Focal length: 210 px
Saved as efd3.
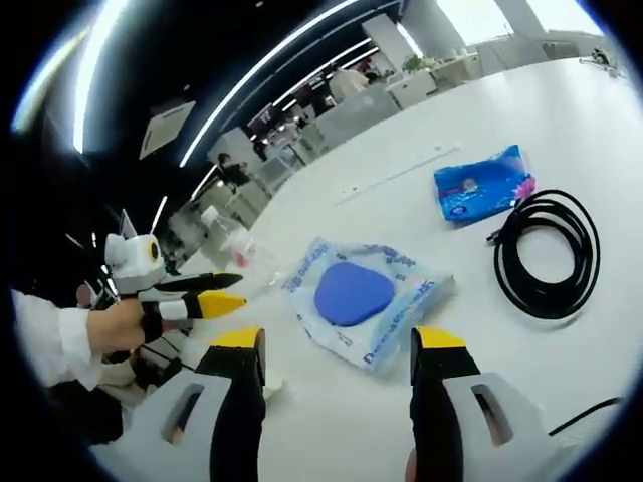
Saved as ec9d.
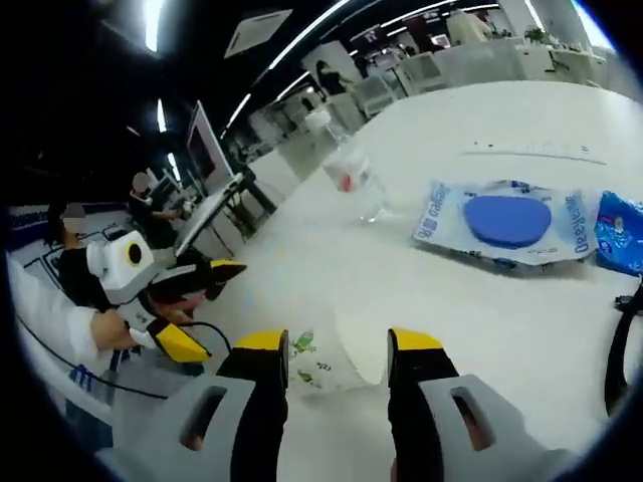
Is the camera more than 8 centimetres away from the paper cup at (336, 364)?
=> Yes.
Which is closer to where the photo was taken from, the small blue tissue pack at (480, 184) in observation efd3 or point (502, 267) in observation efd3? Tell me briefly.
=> It looks like point (502, 267) in observation efd3 is nearer.
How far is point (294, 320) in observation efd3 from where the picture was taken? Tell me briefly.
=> It's 25.9 centimetres away.
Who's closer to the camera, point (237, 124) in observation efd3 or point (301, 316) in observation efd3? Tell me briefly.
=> Point (301, 316) in observation efd3, by the look of it.
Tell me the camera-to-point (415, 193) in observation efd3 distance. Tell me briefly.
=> That's 29.8 centimetres.
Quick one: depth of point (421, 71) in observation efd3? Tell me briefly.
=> I'd say 224.2 centimetres.
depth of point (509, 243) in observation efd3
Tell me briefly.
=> Close to 13.1 centimetres.
